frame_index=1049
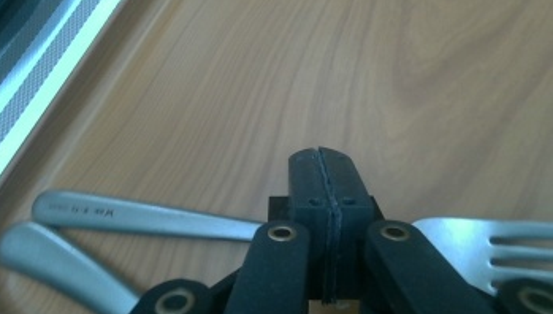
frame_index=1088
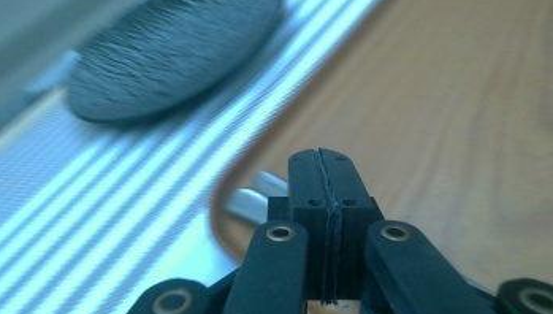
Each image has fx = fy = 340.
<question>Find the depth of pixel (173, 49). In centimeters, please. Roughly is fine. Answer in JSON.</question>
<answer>{"estimate_cm": 30}</answer>
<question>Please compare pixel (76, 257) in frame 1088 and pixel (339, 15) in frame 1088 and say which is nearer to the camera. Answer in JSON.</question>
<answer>{"estimate": "pixel (76, 257) in frame 1088"}</answer>
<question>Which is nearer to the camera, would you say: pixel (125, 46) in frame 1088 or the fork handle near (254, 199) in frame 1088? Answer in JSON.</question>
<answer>{"estimate": "fork handle near (254, 199) in frame 1088"}</answer>
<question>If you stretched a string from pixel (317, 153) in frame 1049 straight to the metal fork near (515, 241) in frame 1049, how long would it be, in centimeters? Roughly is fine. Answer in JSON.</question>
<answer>{"estimate_cm": 6}</answer>
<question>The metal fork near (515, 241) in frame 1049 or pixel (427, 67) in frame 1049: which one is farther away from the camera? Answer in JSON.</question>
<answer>{"estimate": "pixel (427, 67) in frame 1049"}</answer>
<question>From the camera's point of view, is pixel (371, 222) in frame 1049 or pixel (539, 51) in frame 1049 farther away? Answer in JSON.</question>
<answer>{"estimate": "pixel (539, 51) in frame 1049"}</answer>
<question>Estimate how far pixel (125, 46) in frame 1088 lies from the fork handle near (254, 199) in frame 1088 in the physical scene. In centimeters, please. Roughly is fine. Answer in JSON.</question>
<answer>{"estimate_cm": 24}</answer>
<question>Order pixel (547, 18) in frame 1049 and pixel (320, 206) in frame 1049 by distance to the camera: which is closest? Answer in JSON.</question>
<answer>{"estimate": "pixel (320, 206) in frame 1049"}</answer>
